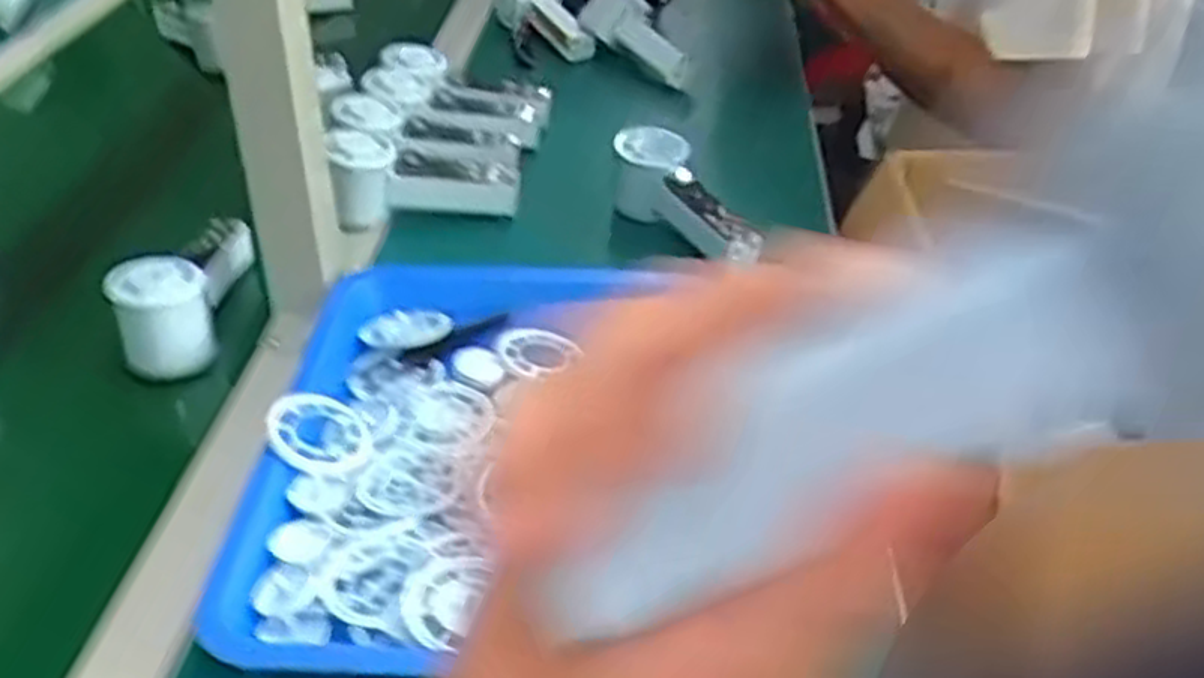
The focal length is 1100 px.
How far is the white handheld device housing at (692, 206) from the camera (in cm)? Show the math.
Opposite edges: (617, 163), (763, 237)
Actual size ≈ 13.0 cm
Size in the image = √((763 − 617)² + (237 − 163)²) = 164 px
Depth = focal length × actual size / size in the image = 1100 × 13.0 / 164 = 87.2 cm
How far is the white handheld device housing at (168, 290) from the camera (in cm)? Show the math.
Opposite edges: (210, 220), (208, 366)
Actual size ≈ 9.9 cm
Size in the image = √((210 − 208)² + (366 − 220)²) = 146 px
Depth = focal length × actual size / size in the image = 1100 × 9.9 / 146 = 74.6 cm
